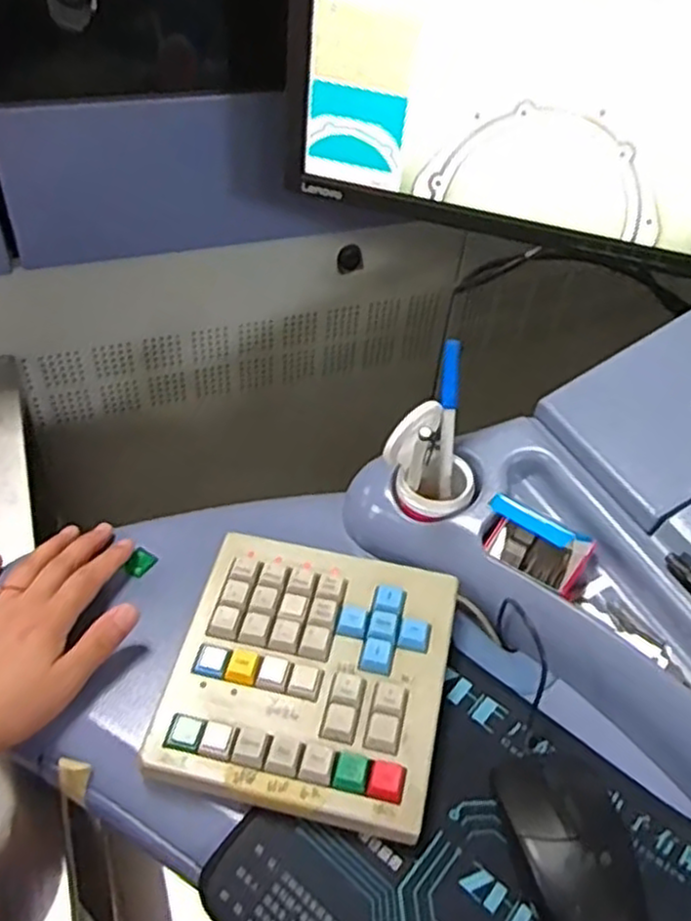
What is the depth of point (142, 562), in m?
0.516
